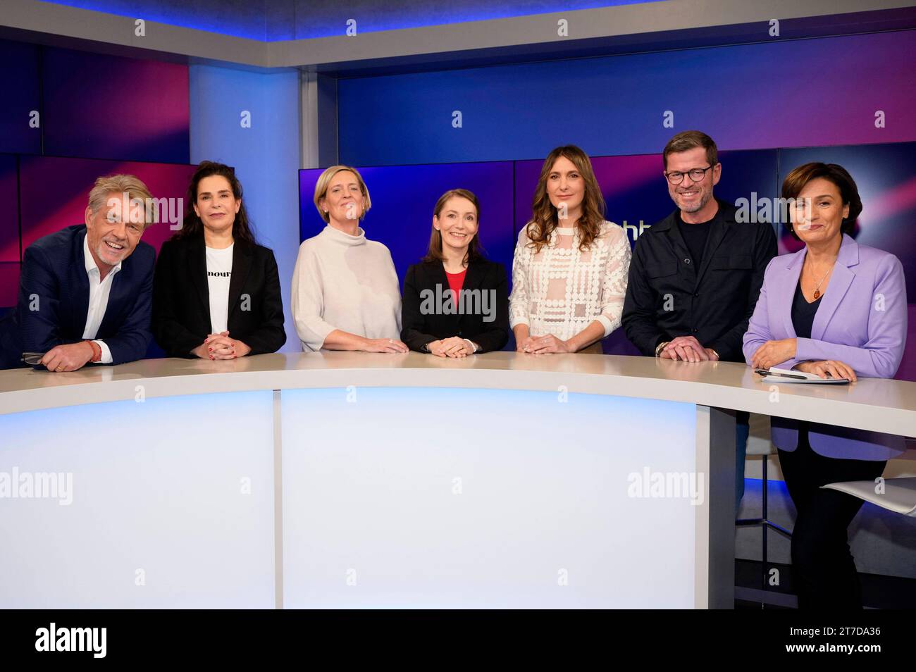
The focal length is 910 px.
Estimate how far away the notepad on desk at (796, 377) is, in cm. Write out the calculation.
Opposite edges: (756, 373), (848, 381)
True size: about 22.7 cm
Size in pixels = sqrt((848 - 756)^2 + (381 - 373)^2) = 92 px
Distance from the camera = focal length * true size / size in pixels = 910 * 22.7 / 92 = 224.5 cm
